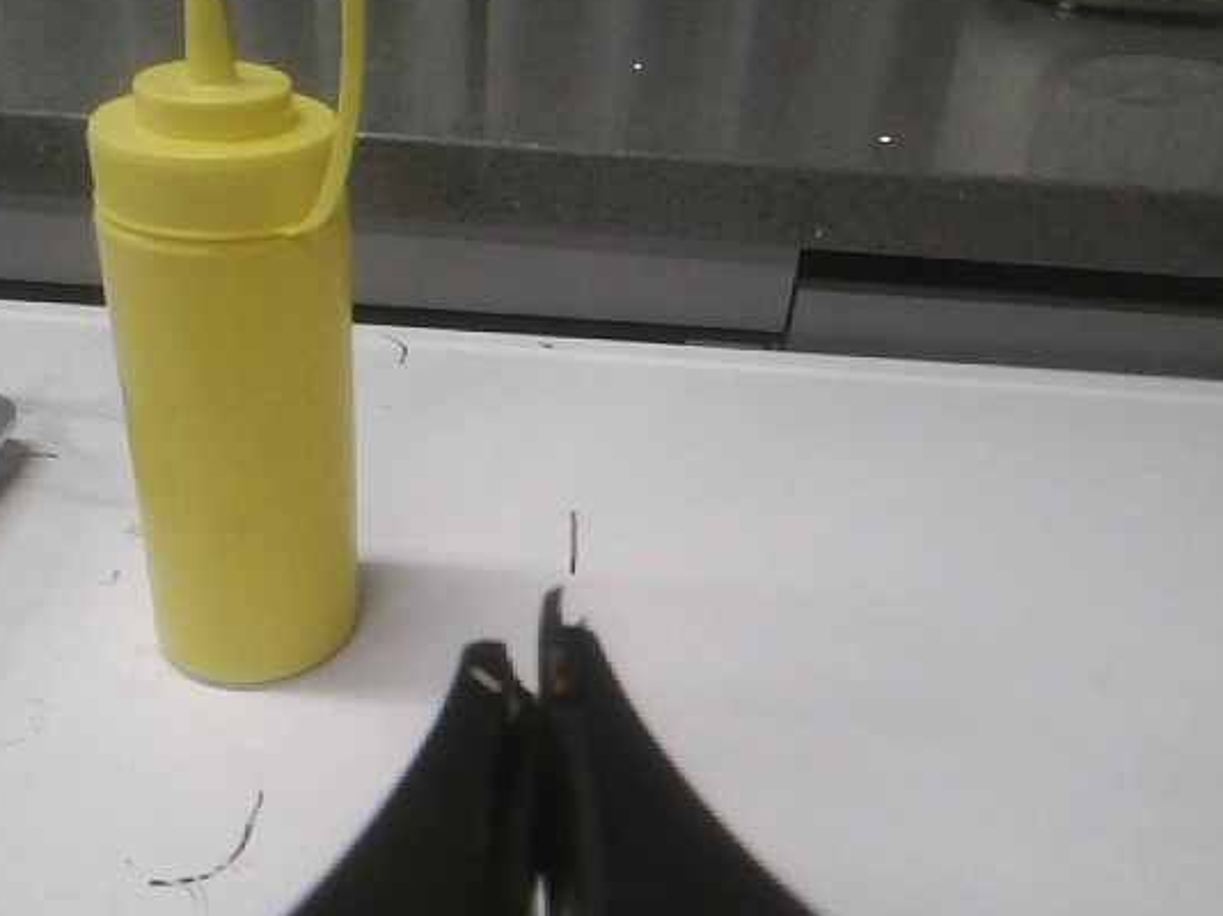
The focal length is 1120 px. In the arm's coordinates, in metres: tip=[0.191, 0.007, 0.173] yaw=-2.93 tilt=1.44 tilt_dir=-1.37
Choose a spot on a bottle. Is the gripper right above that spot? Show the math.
Bottle: pixel (216, 166)
Going straight down, the gripper lands: below the image
Error right in the image ≈ -0.070 m
Error up in the image ≈ 0.163 m
Image right, in the arm's axes = (cos(yaw), sin(yaw)) = (cos(-2.93), sin(-2.93)) = (-0.978, -0.210)
Image up, in the arm's axes = (-sin(yaw), cos(yaw)) = (0.210, -0.978)
Move = error right · image right + error up · image up = -0.070 · (-0.978, -0.210) + 0.163 · (0.210, -0.978) = (0.103, -0.145) m
New position = tip + move = (0.191, 0.007) + (0.103, -0.145) = (0.294, -0.138) m
Length of the move = √(0.103² + (-0.145)²) = 0.178 m
Lined up (within 0.02 m)? 0.178 ≥ 0.02, so no
